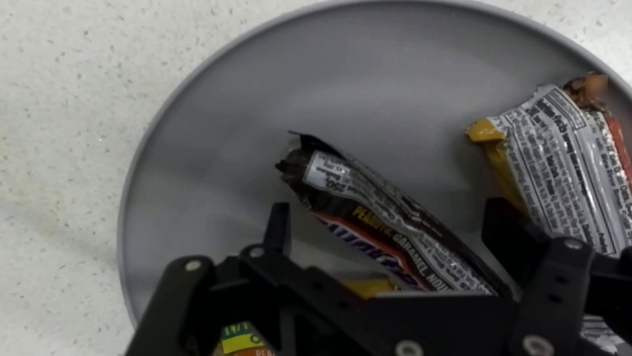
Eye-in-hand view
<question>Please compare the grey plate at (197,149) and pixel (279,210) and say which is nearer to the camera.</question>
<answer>pixel (279,210)</answer>
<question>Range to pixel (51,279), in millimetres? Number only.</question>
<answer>218</answer>
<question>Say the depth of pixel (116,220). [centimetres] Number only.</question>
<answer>20.1</answer>
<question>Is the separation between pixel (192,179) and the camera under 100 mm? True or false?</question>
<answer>false</answer>
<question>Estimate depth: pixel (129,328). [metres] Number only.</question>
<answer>0.220</answer>
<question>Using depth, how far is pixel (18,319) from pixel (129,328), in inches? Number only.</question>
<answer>3.0</answer>
